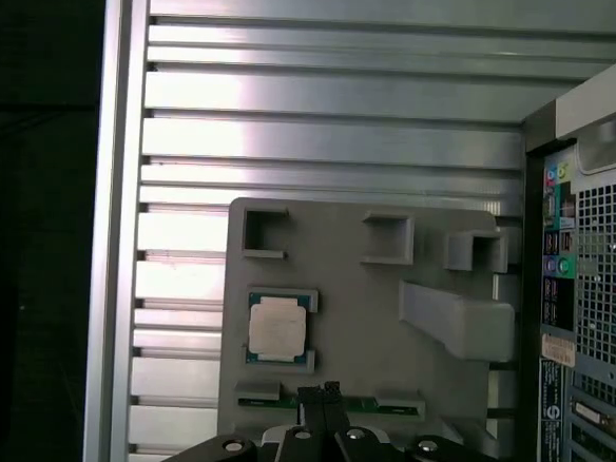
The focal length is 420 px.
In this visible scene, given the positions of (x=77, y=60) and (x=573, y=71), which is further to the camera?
(x=77, y=60)

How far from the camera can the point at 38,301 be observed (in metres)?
1.160

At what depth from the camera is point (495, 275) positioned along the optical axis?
1.150 feet

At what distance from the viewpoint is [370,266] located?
1.118 feet

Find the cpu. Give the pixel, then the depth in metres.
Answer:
(276, 330), 0.321 metres

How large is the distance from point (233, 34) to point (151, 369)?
0.951 feet

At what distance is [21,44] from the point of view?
1.184 m

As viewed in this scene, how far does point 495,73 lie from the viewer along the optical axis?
0.359m

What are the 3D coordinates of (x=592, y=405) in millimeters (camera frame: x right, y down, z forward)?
(197, 121, 290)

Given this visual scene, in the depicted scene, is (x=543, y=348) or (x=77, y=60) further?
(x=77, y=60)

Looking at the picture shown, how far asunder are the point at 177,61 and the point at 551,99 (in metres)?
0.317

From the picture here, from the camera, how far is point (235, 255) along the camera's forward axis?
0.339 metres

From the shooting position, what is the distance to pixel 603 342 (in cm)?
26.5

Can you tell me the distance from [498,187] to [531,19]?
0.146 metres

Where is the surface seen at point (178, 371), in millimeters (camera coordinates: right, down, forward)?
(-107, 116, 339)

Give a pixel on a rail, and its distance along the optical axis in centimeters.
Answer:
(118, 247), 34.5 centimeters

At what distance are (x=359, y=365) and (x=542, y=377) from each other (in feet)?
0.472

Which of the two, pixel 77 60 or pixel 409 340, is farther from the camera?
pixel 77 60

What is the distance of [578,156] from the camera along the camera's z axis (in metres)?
0.298
